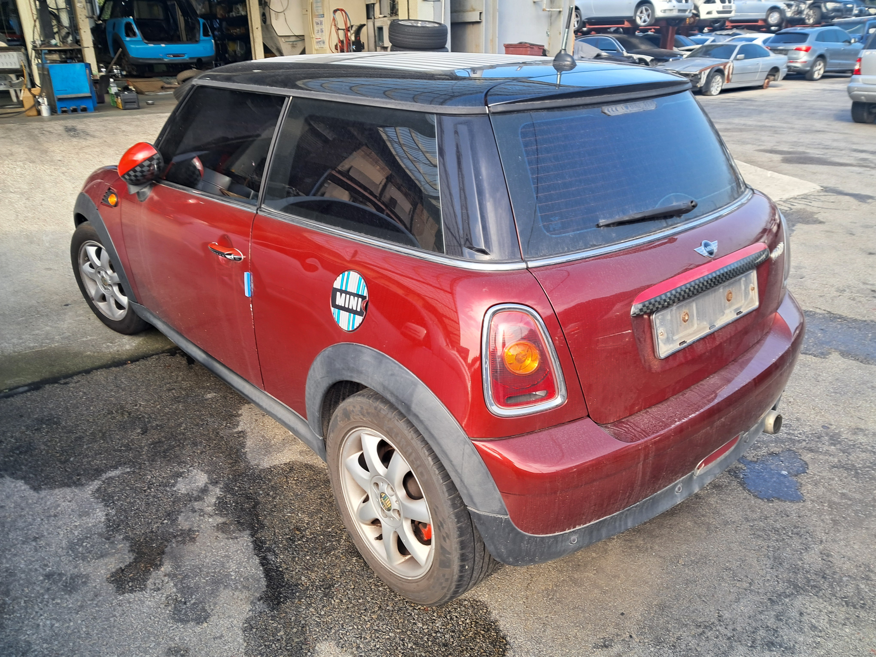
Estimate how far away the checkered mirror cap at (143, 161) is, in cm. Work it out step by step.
Opposite edges: (124, 180), (156, 149)
Real size ≈ 17.0 cm
Apparent size = √((156 - 124)² + (180 - 149)²) = 45 px
Focal length ≈ 680 px
Distance from the camera = focal length × real size / apparent size = 680 × 17.0 / 45 = 256.9 cm
